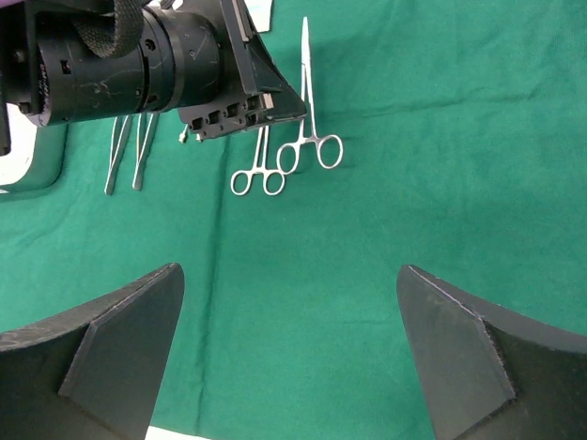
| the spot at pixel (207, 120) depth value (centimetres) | 26 |
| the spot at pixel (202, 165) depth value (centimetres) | 39 |
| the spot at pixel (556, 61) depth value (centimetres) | 29 |
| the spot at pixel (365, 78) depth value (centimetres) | 35 |
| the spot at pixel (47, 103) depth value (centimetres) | 17 |
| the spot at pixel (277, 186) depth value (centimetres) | 35 |
